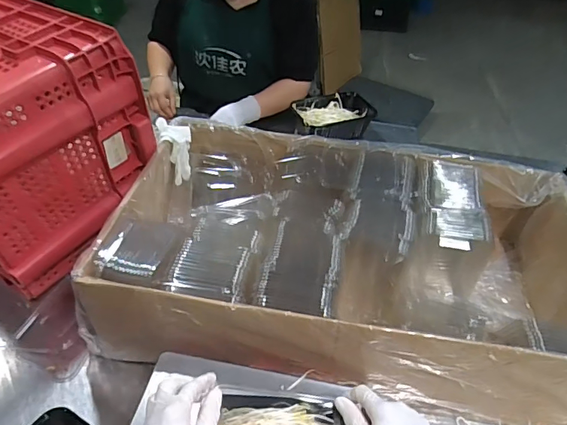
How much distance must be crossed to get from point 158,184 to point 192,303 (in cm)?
31.2

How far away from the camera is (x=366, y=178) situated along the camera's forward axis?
792mm

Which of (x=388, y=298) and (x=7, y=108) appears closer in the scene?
(x=7, y=108)

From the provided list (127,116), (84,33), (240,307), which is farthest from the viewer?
(127,116)

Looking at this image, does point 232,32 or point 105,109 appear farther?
point 232,32

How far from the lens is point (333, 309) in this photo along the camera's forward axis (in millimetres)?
598

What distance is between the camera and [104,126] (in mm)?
747

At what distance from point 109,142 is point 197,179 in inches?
6.98

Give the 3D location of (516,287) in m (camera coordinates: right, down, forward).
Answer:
(0.457, 0.147, 0.855)

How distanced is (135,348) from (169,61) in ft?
2.913

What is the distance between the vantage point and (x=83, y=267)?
23.36 inches

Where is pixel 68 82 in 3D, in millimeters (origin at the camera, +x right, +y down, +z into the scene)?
(-317, -192, 655)

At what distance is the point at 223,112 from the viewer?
111.8 cm

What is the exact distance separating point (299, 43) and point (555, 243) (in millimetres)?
803

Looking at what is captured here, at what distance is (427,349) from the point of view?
551 millimetres

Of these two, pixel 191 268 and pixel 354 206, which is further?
pixel 354 206

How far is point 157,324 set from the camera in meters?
0.603

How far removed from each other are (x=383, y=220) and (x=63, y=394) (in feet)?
1.903

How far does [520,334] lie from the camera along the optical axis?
23.37 inches

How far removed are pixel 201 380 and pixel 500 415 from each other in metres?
0.456

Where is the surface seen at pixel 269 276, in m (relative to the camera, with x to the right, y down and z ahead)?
(-0.020, 0.091, 0.623)

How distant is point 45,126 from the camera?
656mm

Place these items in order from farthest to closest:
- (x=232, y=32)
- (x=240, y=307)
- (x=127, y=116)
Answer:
1. (x=232, y=32)
2. (x=127, y=116)
3. (x=240, y=307)
